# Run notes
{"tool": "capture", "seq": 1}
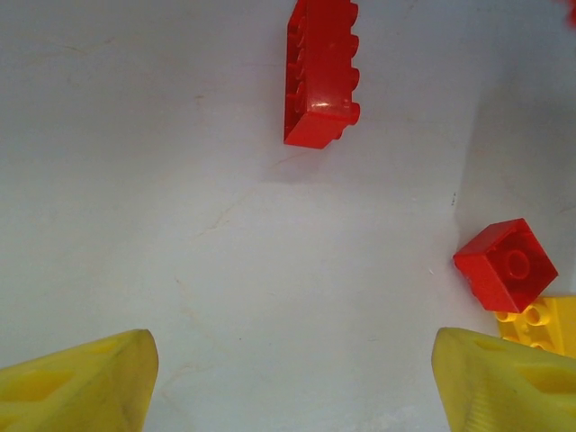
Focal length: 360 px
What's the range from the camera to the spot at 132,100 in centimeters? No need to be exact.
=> 14cm.
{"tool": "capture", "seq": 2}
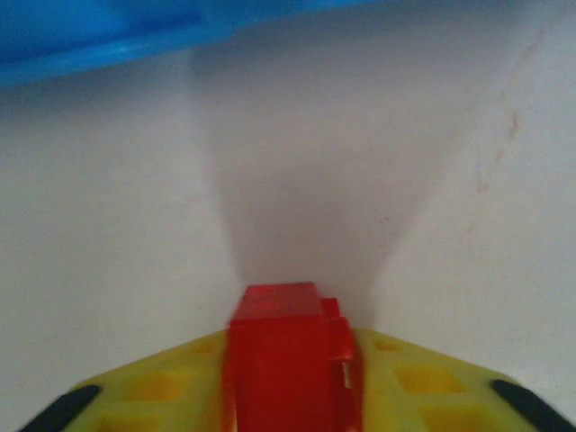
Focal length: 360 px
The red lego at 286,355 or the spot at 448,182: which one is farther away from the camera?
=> The spot at 448,182.
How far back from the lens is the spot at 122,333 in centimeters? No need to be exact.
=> 10cm.
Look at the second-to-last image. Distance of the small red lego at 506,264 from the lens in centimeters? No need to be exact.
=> 16cm.
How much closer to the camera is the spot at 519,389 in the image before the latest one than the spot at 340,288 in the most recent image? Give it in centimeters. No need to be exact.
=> 4cm.
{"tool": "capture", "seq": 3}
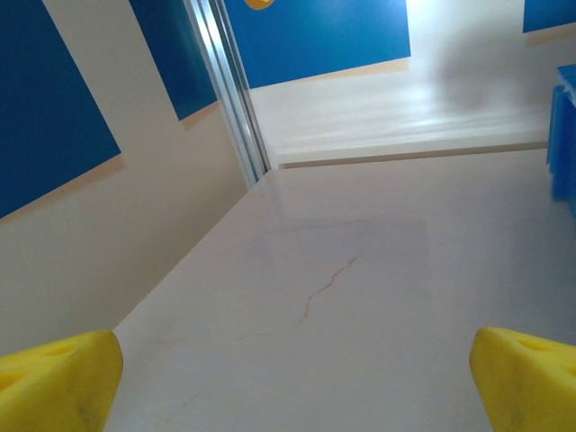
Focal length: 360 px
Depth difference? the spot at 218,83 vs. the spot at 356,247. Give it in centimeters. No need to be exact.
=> 20cm.
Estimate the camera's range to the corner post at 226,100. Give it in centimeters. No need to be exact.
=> 57cm.
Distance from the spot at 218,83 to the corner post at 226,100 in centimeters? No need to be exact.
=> 3cm.
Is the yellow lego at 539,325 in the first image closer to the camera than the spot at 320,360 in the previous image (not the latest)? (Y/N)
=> N.
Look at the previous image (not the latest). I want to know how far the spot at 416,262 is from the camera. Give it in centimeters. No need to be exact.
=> 10cm.
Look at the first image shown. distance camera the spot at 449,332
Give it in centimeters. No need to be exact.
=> 9cm.
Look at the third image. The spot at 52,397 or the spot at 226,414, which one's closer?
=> The spot at 52,397.
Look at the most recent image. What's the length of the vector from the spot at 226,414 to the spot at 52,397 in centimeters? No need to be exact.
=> 19cm.
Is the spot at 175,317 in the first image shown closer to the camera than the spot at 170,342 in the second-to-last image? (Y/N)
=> N.
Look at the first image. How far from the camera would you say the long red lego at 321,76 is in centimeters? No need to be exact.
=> 14cm.
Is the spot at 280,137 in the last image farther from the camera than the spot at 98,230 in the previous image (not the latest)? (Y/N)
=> Y.
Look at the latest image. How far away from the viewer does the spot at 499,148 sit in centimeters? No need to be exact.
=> 48cm.
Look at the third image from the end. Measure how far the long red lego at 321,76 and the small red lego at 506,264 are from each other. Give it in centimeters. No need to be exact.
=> 11cm.
